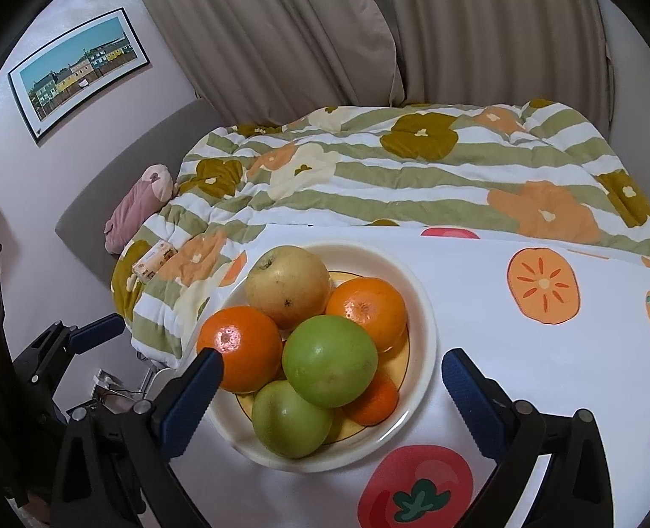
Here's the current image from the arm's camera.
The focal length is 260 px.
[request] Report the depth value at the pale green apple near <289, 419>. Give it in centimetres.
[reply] I'd estimate 13 cm.
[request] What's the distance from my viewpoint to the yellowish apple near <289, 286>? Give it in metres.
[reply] 0.19 m or so.
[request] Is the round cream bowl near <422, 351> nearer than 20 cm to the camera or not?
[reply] yes
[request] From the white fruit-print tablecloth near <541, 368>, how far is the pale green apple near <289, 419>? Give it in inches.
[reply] 7 in or so.
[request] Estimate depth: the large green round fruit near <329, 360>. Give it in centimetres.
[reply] Somewhere near 12 cm.
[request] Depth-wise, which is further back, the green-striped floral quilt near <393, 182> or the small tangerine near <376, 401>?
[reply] The green-striped floral quilt, it's more distant.
